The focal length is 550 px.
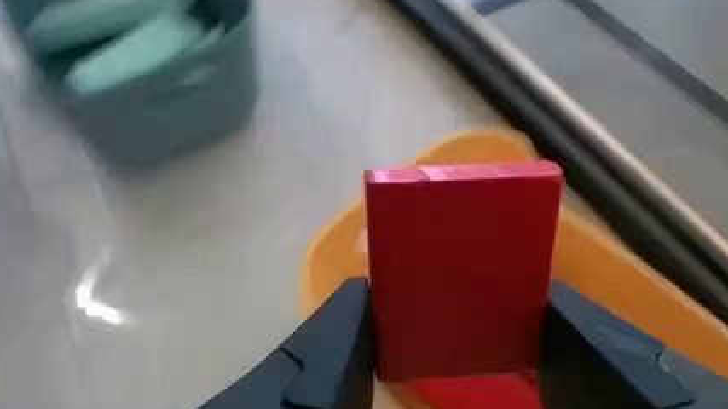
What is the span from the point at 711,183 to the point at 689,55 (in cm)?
47.2

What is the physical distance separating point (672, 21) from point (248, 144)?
5.768ft

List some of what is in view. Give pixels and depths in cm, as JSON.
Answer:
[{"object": "yellow-orange bin", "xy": [689, 338], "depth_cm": 18.0}, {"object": "red block", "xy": [462, 271], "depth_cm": 8.8}]

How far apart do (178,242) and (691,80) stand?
1618mm

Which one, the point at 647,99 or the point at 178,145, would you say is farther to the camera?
the point at 647,99

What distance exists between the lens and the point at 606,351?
71mm

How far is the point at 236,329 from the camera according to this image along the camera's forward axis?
227 millimetres

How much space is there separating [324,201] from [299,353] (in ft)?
0.62

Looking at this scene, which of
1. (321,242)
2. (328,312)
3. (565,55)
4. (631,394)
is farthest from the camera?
(565,55)

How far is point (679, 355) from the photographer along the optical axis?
72mm

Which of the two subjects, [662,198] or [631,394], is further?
[662,198]

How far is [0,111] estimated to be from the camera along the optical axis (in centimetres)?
30.8

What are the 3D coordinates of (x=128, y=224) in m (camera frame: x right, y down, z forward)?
(-0.105, 0.009, 0.260)

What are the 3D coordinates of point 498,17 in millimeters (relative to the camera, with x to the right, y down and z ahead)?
(411, -565, 1654)

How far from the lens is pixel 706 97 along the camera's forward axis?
4.721 ft

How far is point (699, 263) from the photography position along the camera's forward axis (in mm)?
222

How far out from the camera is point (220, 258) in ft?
0.81

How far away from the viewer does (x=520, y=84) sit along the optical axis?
0.28 m
